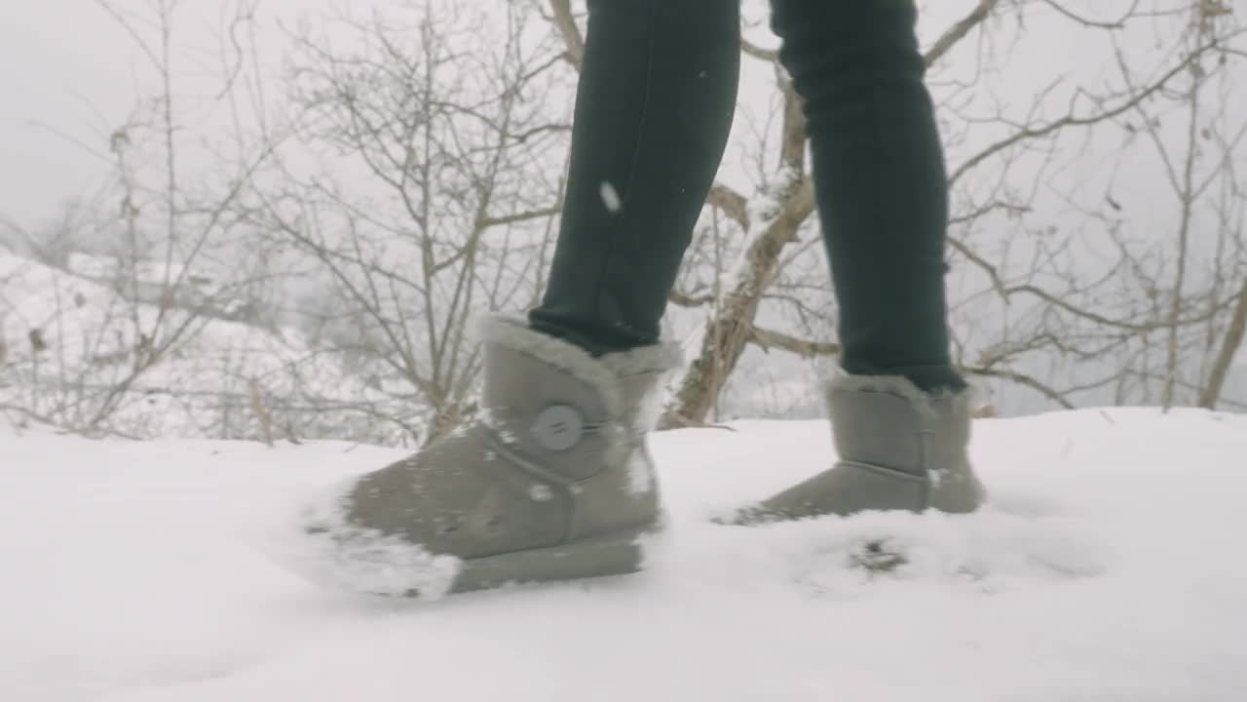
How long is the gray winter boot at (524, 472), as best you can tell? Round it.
11 inches or so.
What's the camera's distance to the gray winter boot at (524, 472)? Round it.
Roughly 25 inches.
